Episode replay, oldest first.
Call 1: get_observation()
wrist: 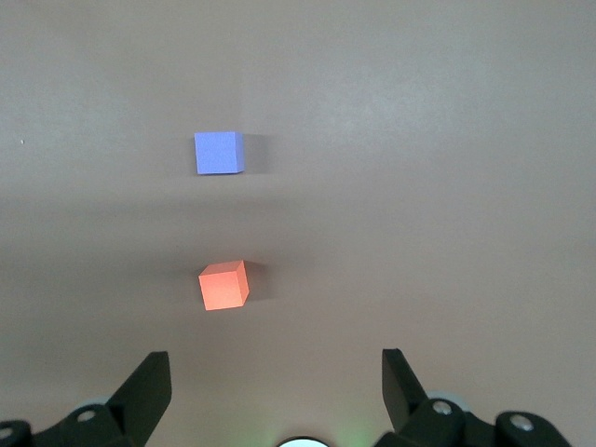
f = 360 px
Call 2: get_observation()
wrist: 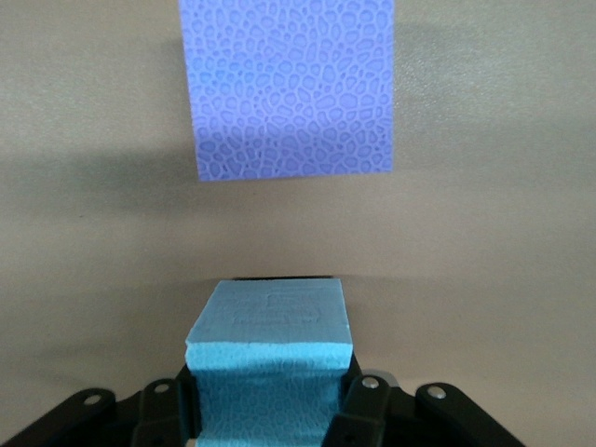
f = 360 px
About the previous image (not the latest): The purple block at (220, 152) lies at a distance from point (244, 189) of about 0.090 m.
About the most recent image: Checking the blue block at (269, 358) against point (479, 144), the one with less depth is the blue block at (269, 358).
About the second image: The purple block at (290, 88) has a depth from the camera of 0.097 m.
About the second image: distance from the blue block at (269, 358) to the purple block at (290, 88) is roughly 0.090 m
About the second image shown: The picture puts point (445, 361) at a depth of 0.189 m.
